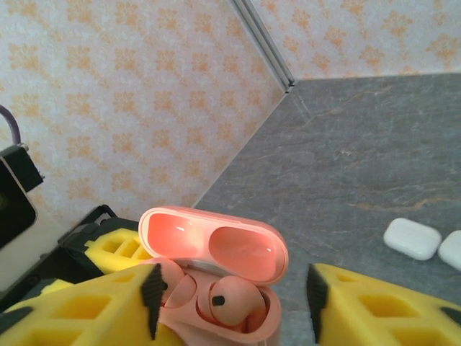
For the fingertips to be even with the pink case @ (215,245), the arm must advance 10 millimeters.
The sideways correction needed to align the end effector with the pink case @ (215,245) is 7 millimeters left.
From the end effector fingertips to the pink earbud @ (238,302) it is 8 millimeters.
